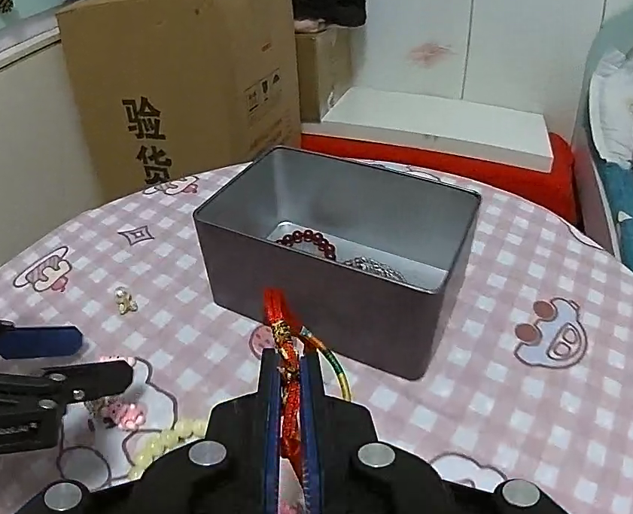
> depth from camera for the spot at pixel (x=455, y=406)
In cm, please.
The spot at pixel (x=455, y=406) lies at roughly 23.0 cm from the camera.
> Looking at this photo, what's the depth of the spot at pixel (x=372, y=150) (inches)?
The depth of the spot at pixel (x=372, y=150) is 46.9 in.
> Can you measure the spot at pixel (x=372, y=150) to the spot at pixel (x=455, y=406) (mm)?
The spot at pixel (x=372, y=150) and the spot at pixel (x=455, y=406) are 1028 mm apart.
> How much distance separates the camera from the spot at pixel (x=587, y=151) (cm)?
The spot at pixel (x=587, y=151) has a depth from the camera of 108.7 cm.
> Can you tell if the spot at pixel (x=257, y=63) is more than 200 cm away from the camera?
No
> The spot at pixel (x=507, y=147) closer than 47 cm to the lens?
No
